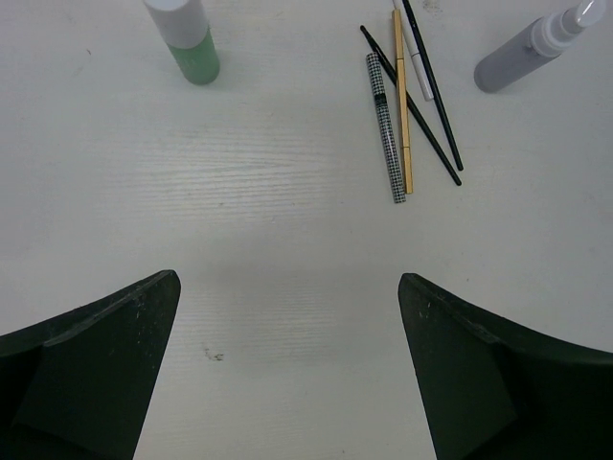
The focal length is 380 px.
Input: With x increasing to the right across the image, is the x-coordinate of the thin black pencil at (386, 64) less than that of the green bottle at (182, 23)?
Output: no
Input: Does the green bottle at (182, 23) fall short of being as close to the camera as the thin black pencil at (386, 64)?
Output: no
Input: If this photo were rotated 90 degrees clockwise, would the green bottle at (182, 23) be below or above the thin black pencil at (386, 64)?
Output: above
